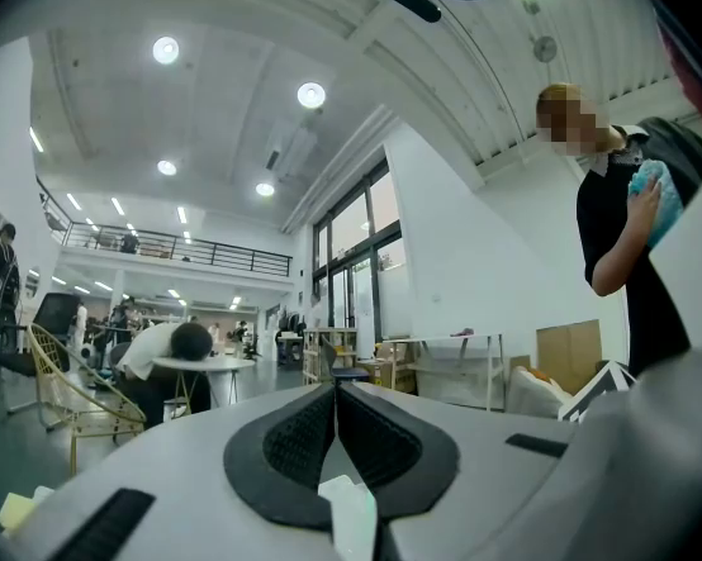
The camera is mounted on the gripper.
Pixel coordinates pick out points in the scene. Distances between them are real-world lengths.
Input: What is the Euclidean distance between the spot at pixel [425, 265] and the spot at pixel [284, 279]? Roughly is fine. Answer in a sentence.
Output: The distance from the spot at pixel [425, 265] to the spot at pixel [284, 279] is 4.3m.
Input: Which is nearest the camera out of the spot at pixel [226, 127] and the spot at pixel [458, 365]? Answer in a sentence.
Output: Measured from the camera, the closer of the spot at pixel [226, 127] and the spot at pixel [458, 365] is the spot at pixel [458, 365].
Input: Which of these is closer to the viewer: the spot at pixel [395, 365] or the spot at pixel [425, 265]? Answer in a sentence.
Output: The nearer to the camera, of the spot at pixel [395, 365] and the spot at pixel [425, 265], is the spot at pixel [395, 365].
